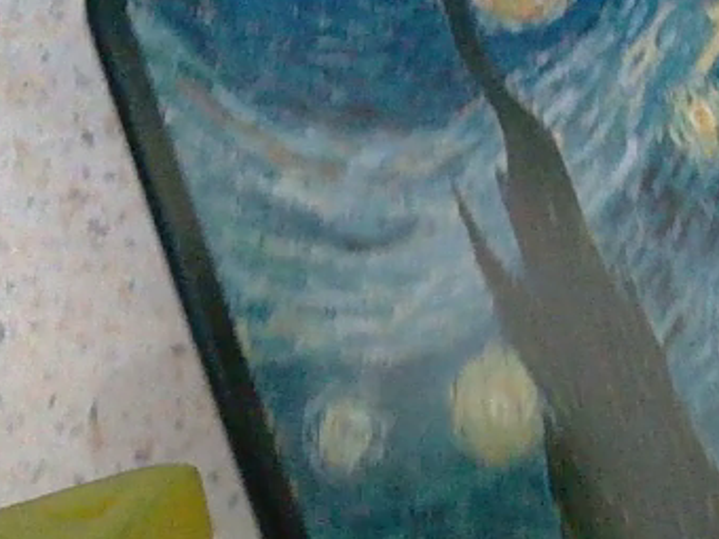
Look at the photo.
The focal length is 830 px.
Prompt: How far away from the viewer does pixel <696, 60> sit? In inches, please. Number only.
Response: 4.8

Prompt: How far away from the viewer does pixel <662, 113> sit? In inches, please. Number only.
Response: 4.7

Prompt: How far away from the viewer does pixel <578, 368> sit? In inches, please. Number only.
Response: 4.5

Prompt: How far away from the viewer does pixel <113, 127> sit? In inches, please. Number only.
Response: 7.5

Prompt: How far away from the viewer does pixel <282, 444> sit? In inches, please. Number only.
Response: 4.3

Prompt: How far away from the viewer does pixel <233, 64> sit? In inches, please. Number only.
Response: 4.3

